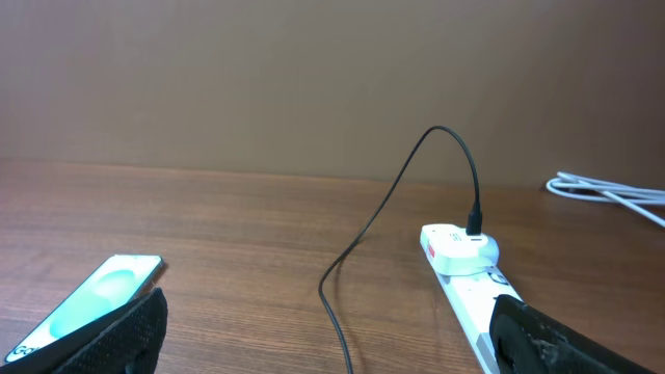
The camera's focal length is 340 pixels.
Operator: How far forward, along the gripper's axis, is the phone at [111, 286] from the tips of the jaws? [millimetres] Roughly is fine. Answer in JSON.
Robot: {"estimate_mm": 210}
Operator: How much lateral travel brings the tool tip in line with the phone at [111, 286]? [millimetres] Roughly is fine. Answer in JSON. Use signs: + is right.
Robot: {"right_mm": -236}
